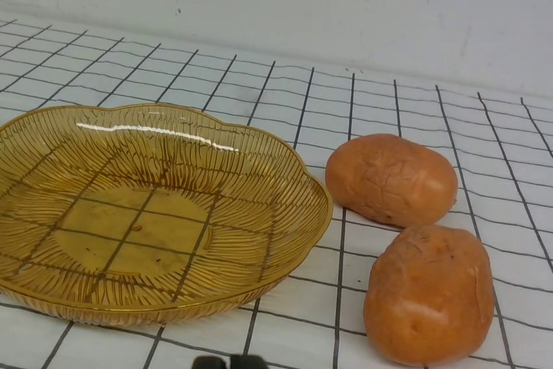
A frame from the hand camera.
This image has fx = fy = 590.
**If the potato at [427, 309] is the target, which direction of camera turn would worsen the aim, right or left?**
left

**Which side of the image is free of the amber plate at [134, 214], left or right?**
right

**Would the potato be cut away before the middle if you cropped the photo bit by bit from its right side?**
yes

